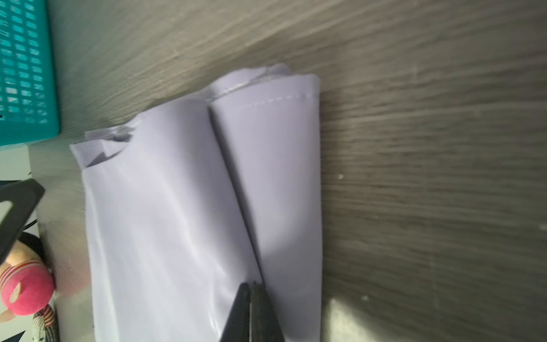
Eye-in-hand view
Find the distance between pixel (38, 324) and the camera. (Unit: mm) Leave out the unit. 383
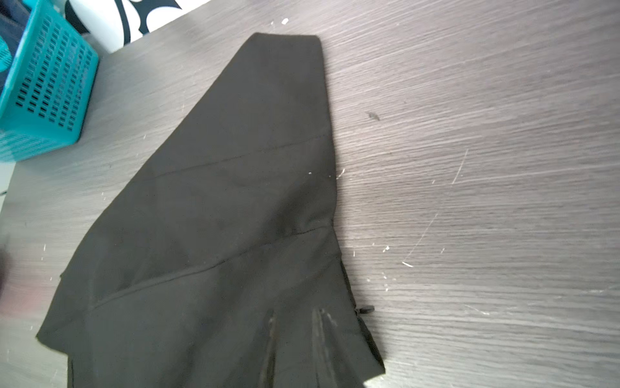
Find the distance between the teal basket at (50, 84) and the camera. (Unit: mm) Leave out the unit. 375
